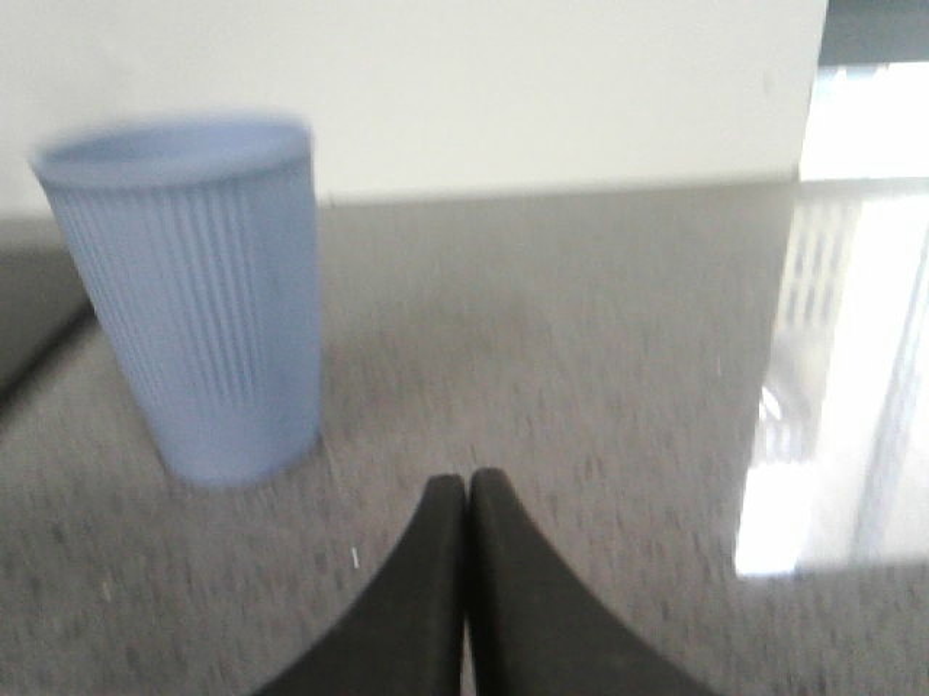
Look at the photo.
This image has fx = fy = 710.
[request] What's the left-right, up-down, front-back correction to get the jaws on the pale blue ribbed plastic cup near (x=185, y=216)? (in centimetres) Reply in plain English.
[reply] Approximately 7.7 centimeters to the left, 3.2 centimeters up and 9.6 centimeters forward.
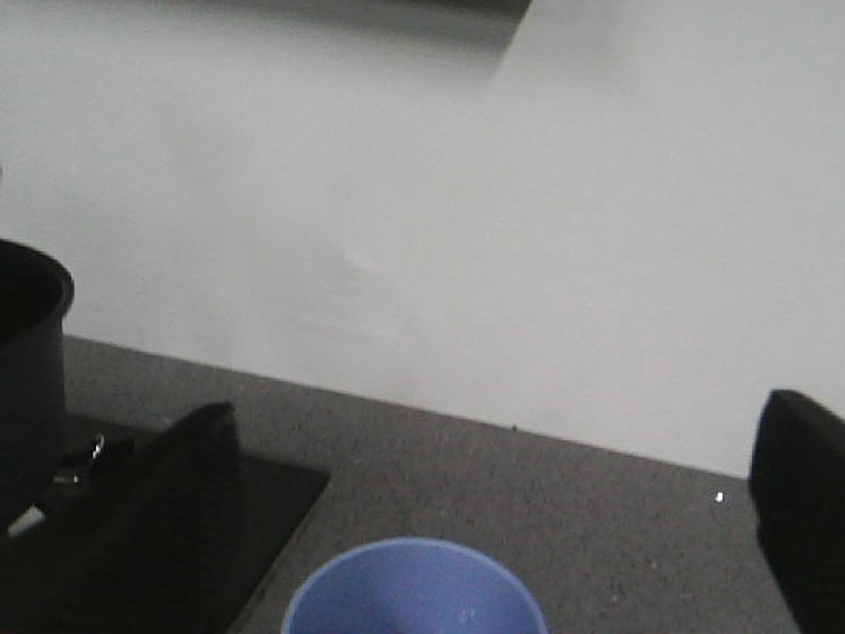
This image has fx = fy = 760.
[request] What's the left-right, up-down, front-back correction to get the jaws on the pale blue ribbed plastic cup near (x=394, y=586)? (in centimetres) Reply in plain English.
[reply] Approximately 3.8 centimeters to the left, 14.1 centimeters down and 11.7 centimeters forward.
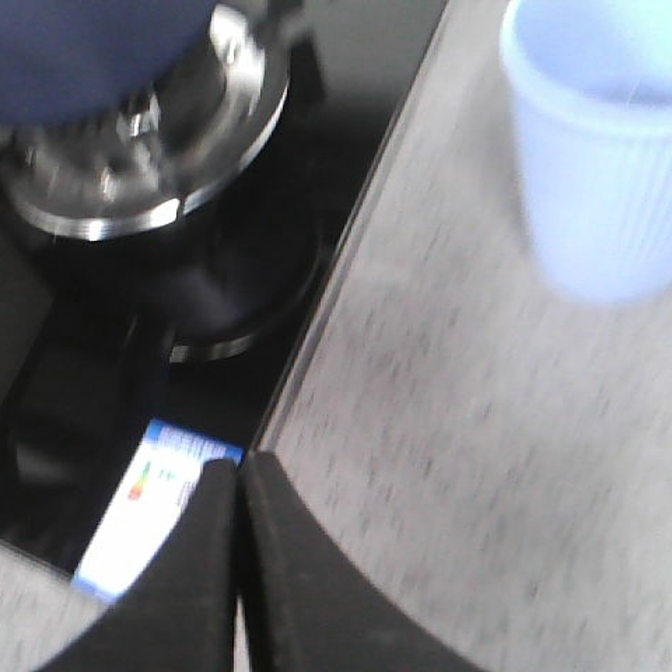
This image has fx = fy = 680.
[request] What's the left-right, up-down, front-back correction to get the jaws on the pale blue ribbed plastic cup near (x=594, y=66)? (in centimetres) Reply in plain English.
[reply] Approximately 12.6 centimeters to the right, 6.9 centimeters up and 16.1 centimeters forward.
